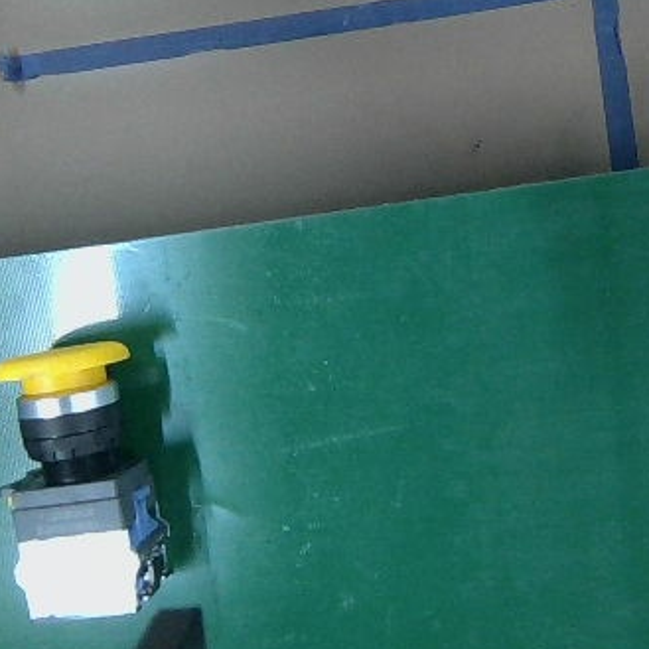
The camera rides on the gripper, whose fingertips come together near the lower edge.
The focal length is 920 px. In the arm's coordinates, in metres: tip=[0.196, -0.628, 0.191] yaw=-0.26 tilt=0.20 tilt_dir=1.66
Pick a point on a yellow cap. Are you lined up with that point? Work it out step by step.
Yellow cap: pixel (72, 369)
Spot straight below the gripper: (478, 511)
Offset right in the picture ≈ -0.121 m
Offset up in the picture ≈ 0.047 m
Picture right, in the arm's axes = (cos(yaw), sin(yaw)) = (cos(-0.26), sin(-0.26)) = (0.966, -0.257)
Picture up, in the arm's axes = (-sin(yaw), cos(yaw)) = (0.257, 0.966)
Move = offset right * picture right + offset up * picture up = -0.121 * (0.966, -0.257) + 0.047 * (0.257, 0.966) = (-0.105, 0.076) m
Goal = tip + move = (0.196, -0.628) + (-0.105, 0.076) = (0.091, -0.552) m
Distance to move = sqrt((-0.105)^2 + 0.076^2) = 0.130 m
Lined up (within 0.02 m)? 0.130 >= 0.02, so no
